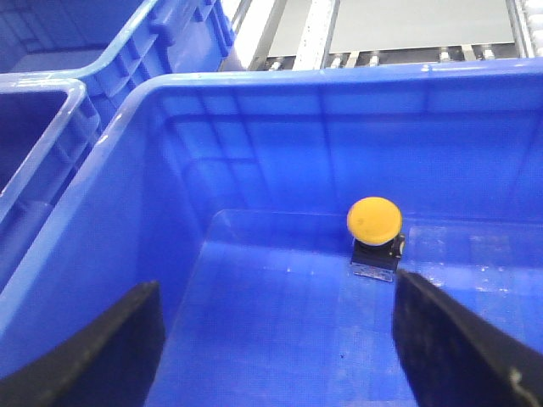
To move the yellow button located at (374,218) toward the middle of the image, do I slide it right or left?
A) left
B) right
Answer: A) left
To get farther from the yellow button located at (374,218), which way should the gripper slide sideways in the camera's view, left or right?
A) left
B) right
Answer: A) left
